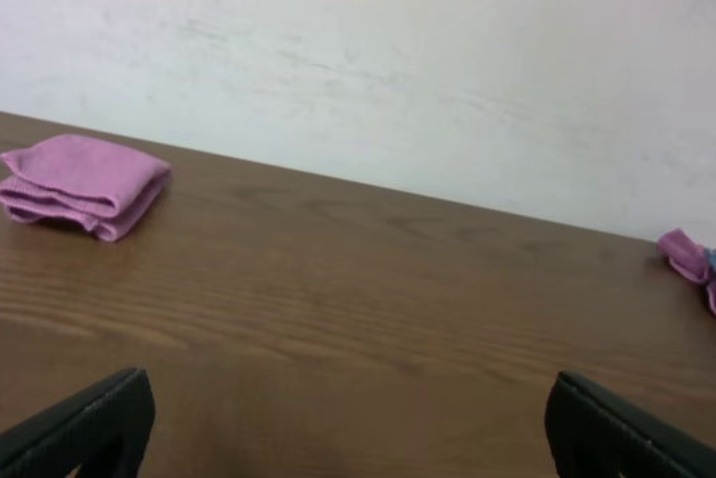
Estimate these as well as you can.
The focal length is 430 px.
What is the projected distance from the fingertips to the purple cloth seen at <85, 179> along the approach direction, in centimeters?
28.4 centimeters or so.

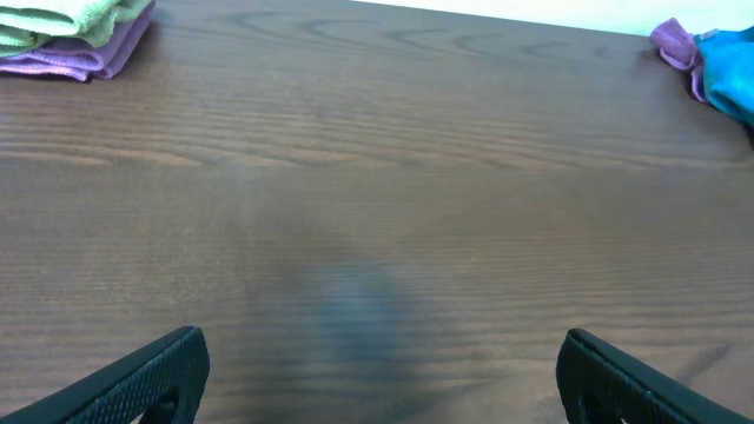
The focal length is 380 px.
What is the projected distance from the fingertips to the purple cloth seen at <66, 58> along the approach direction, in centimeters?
26.1 centimeters or so.

